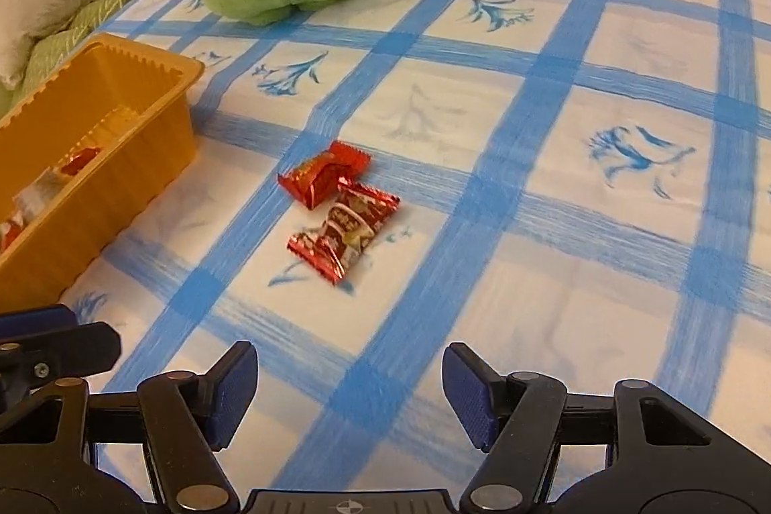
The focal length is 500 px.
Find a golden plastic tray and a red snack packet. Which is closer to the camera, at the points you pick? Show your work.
Golden plastic tray: at (116, 96), depth ≈ 41.5 cm
Red snack packet: at (314, 178), depth ≈ 26.3 cm
Compare the depths: 26.3 < 41.5
Answer: red snack packet
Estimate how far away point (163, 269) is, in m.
0.28
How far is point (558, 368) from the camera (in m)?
0.18
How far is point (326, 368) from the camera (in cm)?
21.5
